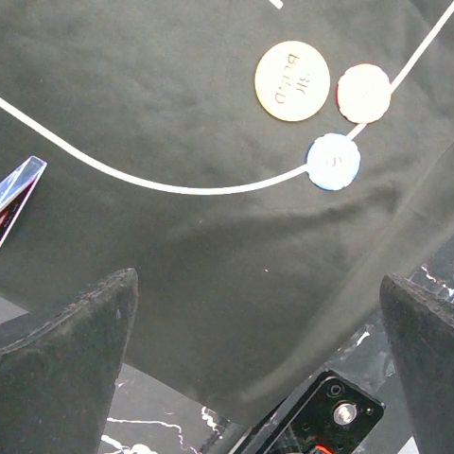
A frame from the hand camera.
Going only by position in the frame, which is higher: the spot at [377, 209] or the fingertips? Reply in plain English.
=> The spot at [377, 209] is higher in the frame.
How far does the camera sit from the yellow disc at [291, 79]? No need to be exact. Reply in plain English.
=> I'd estimate 27 cm.
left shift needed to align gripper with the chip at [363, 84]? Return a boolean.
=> False
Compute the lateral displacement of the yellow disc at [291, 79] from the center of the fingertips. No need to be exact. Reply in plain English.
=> Something like 2 cm right.
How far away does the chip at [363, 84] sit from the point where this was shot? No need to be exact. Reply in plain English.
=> Looks like 28 cm.
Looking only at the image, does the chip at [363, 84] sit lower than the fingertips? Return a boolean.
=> False.
